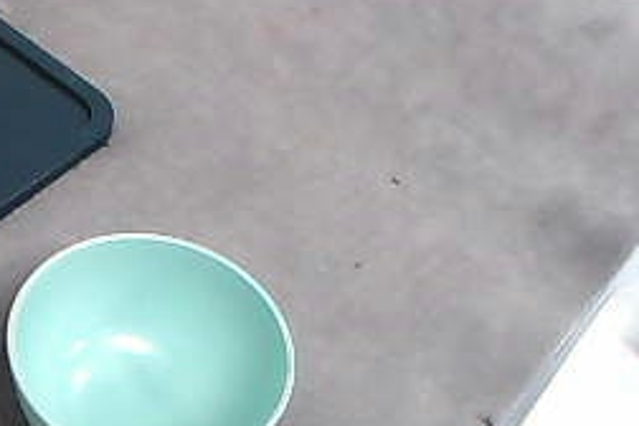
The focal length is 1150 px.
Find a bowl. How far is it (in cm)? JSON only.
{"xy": [148, 348], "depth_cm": 52.3}
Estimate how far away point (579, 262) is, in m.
0.65
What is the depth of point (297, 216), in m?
0.62
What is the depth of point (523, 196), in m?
0.67
